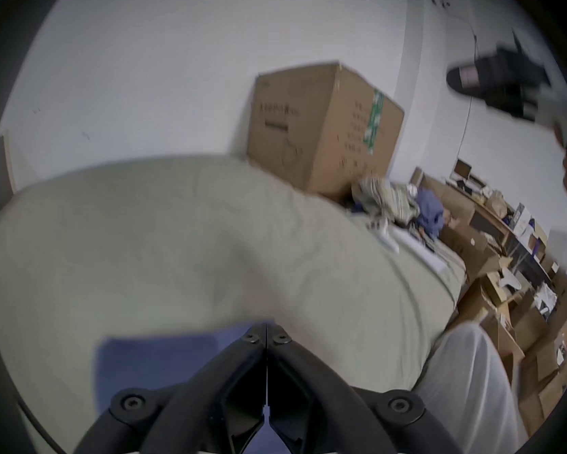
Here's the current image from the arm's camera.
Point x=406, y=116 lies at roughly 156.9 cm from the camera.
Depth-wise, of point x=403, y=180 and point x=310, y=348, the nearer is point x=310, y=348.
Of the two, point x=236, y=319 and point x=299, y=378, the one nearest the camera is point x=299, y=378.
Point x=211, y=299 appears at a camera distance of 24.9 cm.
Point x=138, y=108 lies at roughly 65.6 cm from the camera.
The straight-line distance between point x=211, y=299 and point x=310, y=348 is 15.4 cm.
